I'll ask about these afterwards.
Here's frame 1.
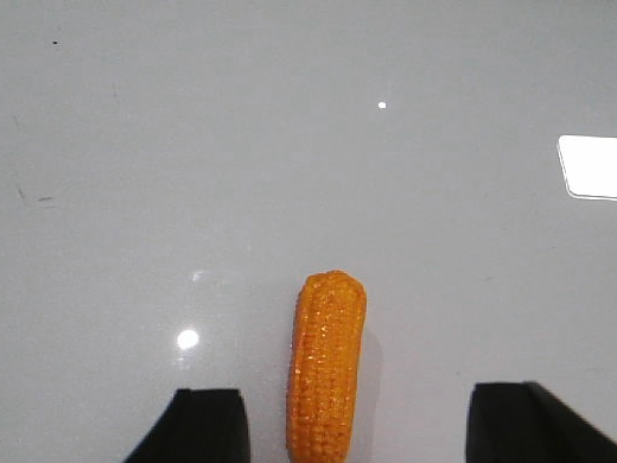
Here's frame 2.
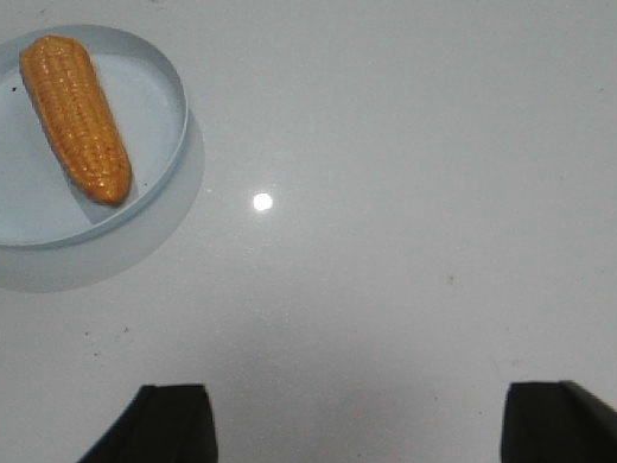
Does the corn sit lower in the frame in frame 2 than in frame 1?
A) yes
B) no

B) no

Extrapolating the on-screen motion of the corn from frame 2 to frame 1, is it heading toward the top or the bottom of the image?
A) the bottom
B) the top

A) the bottom

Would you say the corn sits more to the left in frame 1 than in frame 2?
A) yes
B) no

B) no

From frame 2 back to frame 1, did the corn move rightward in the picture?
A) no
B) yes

B) yes

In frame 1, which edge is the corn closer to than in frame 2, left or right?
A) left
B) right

B) right

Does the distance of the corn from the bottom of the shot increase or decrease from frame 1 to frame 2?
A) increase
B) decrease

A) increase

